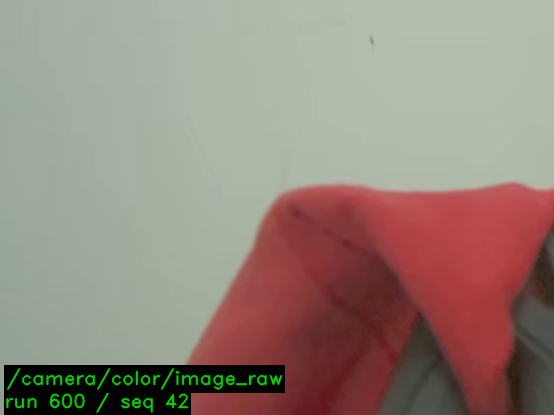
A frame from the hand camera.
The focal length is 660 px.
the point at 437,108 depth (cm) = 62.4
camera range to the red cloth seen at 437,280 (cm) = 8.1
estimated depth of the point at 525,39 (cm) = 62.6
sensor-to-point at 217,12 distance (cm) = 55.1
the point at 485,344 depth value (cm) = 7.5
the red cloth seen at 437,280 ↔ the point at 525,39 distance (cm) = 61.9
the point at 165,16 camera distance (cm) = 54.3
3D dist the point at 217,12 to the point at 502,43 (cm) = 27.4
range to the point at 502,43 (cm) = 62.2
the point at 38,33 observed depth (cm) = 52.6
